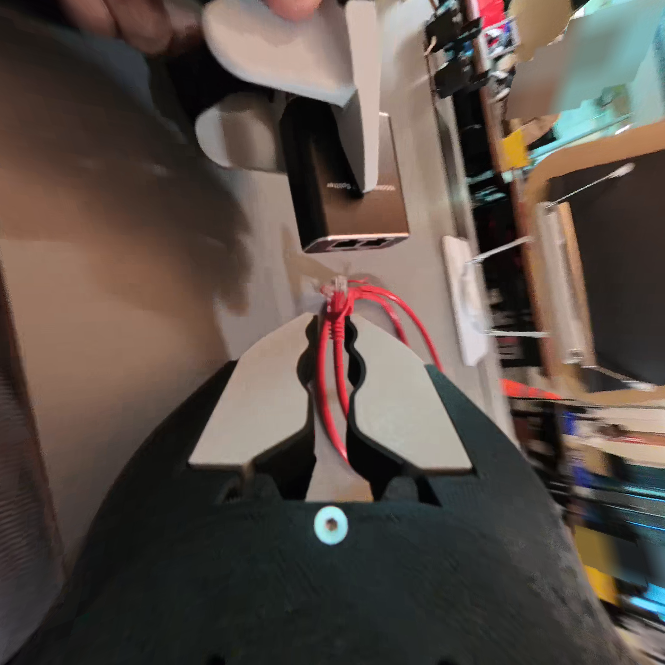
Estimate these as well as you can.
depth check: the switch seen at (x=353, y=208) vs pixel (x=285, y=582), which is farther The switch seen at (x=353, y=208).
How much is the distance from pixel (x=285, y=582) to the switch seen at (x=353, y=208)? 4.7 in.
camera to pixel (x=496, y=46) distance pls 64.9 in.
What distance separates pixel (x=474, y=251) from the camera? 25.3 in.
